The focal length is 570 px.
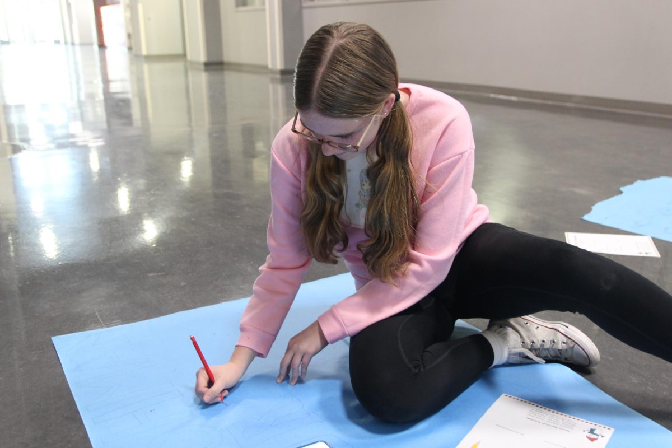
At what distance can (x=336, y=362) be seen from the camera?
3.92 ft

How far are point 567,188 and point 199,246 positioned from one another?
59.6 inches

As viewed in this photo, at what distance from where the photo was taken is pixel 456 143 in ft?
3.30

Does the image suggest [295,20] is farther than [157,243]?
Yes

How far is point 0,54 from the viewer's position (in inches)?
499

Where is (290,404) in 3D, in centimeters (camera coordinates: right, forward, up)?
(-8, 105, -33)

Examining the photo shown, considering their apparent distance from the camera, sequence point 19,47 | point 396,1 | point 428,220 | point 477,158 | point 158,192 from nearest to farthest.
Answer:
point 428,220 < point 158,192 < point 477,158 < point 396,1 < point 19,47

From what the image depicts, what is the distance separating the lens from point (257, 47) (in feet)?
27.3

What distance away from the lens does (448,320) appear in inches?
44.3

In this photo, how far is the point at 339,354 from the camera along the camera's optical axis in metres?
1.23

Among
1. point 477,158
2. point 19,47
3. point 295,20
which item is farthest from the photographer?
point 19,47

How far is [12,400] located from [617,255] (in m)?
1.58

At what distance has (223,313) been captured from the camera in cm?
139

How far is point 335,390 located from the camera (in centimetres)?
110

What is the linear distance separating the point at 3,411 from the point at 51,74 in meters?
7.54

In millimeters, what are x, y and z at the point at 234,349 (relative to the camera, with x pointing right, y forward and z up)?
(-196, 1104, -244)

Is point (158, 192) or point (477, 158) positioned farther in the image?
point (477, 158)

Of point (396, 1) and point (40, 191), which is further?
point (396, 1)

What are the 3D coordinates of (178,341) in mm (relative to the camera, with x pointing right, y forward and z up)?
(-352, 1269, -262)

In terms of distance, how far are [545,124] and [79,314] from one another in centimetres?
327

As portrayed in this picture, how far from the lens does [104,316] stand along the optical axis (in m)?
1.39

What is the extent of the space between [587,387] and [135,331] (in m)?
0.97

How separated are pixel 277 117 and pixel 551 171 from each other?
214cm
